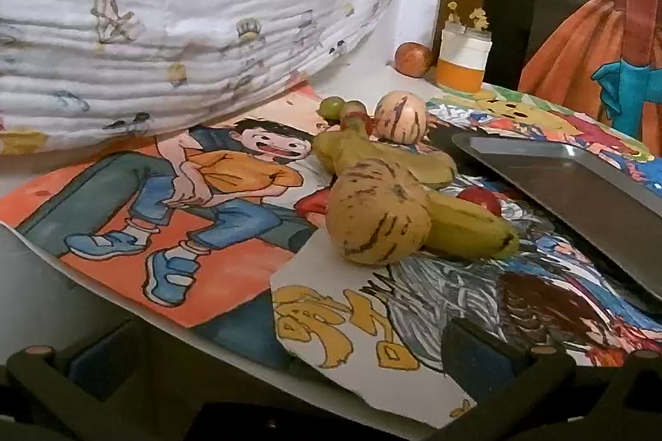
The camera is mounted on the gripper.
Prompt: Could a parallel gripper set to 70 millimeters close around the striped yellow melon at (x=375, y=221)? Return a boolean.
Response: True

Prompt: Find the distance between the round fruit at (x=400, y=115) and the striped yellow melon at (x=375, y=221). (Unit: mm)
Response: My estimate is 227 millimeters.

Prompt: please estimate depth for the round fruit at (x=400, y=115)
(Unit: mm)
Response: It's about 412 millimeters away.

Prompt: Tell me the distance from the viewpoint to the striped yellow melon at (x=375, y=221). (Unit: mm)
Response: 212 millimeters, roughly.

